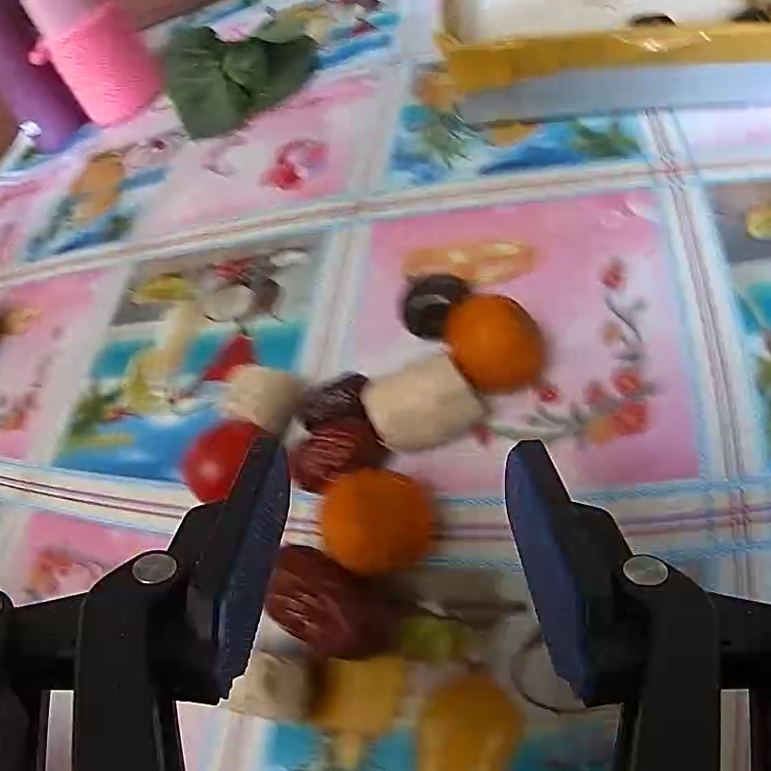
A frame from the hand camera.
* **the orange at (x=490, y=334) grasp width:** 3 centimeters
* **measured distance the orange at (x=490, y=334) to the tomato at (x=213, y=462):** 10 centimeters
